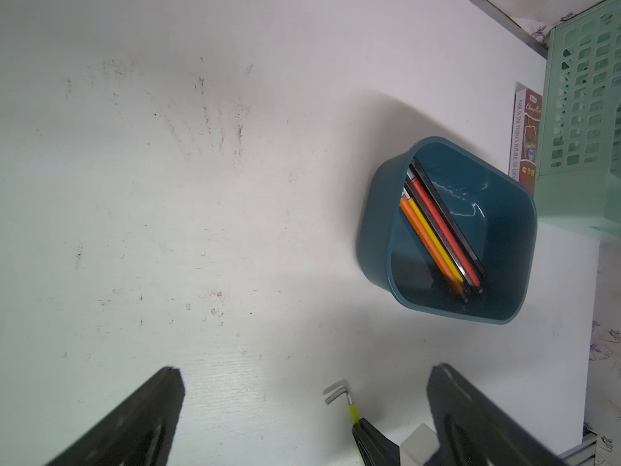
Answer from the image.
Input: Could you estimate how far the spot at (473, 100) is from the camera? I need it in centimeters. Answer in JSON.
Output: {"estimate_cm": 38.3}
Input: How far into the scene is the spot at (550, 125), counting from the camera? I need it in centimeters. Answer in JSON.
Output: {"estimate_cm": 45.0}
Input: Estimate the distance between the camera and the spot at (559, 332). I need it in centimeters. Answer in JSON.
Output: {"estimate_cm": 52.4}
Input: please estimate depth for the spot at (345, 95)
I need it in centimeters. Answer in JSON.
Output: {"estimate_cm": 28.9}
Input: Range to the spot at (313, 73)? I need it in centimeters. Answer in JSON.
Output: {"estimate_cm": 27.2}
Input: Range to the spot at (510, 338)? I need it in centimeters. Answer in JSON.
Output: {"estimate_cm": 45.0}
Input: Give me the depth of the spot at (22, 328). I need it in centimeters. Answer in JSON.
Output: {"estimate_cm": 18.4}
Input: how far the spot at (345, 95) from the spot at (473, 100)
I need it in centimeters. Answer in JSON.
Output: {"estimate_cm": 22.5}
